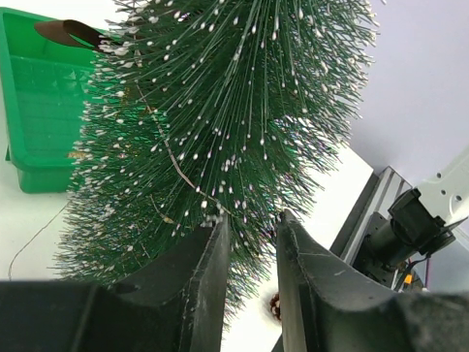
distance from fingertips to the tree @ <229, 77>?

55 mm away.

